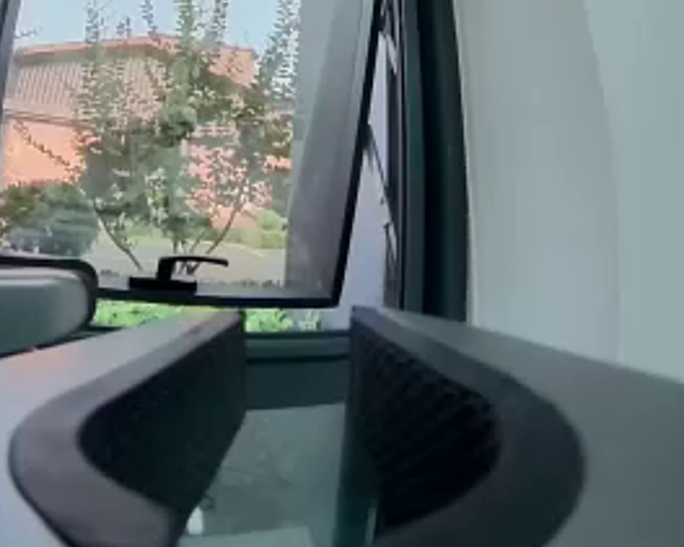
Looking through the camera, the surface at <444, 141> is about 556 mm away.
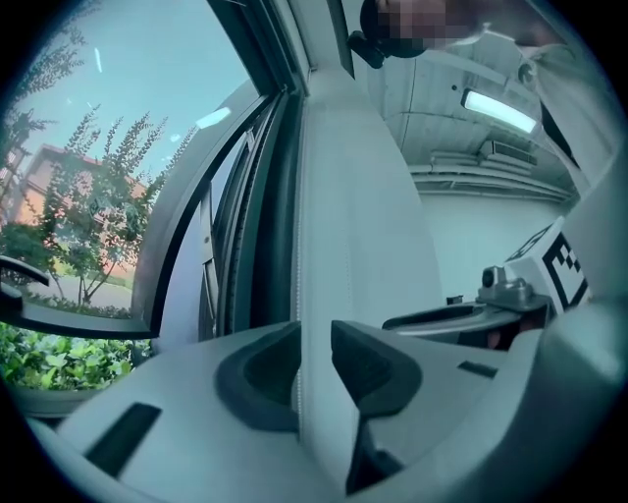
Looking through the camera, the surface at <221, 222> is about 260 mm away.
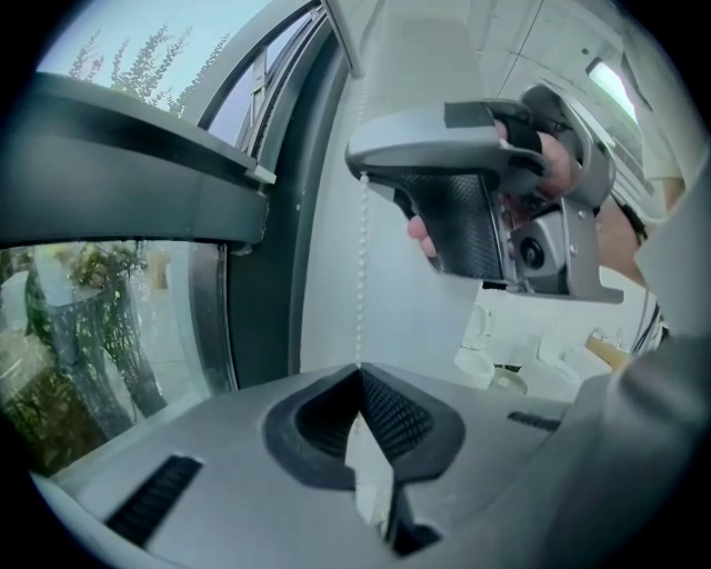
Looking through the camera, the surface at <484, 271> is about 114 mm away.
